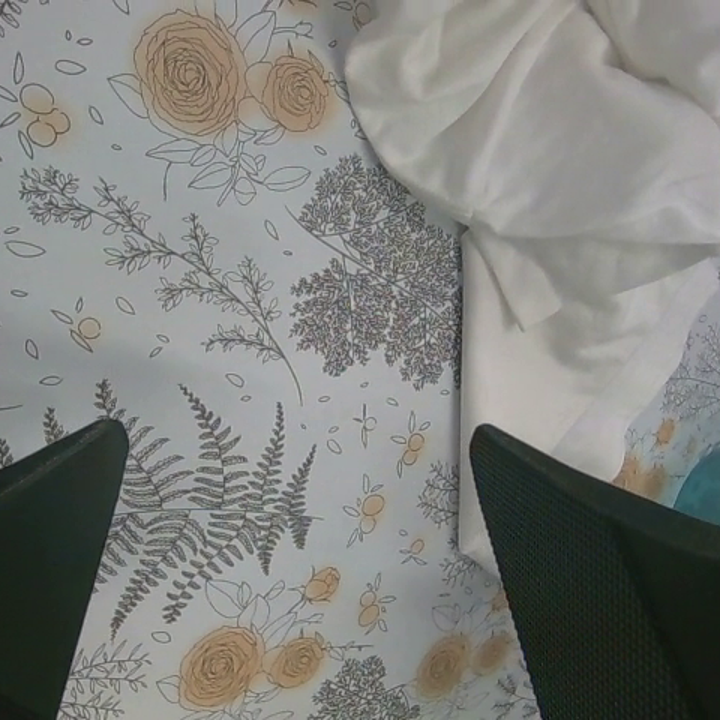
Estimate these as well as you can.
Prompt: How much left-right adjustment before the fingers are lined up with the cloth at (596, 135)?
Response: right 4.4 inches

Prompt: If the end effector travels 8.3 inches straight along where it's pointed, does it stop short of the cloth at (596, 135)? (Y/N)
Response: N

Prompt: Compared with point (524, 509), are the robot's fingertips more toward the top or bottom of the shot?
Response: top

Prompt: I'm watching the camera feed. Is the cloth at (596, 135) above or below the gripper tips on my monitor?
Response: above

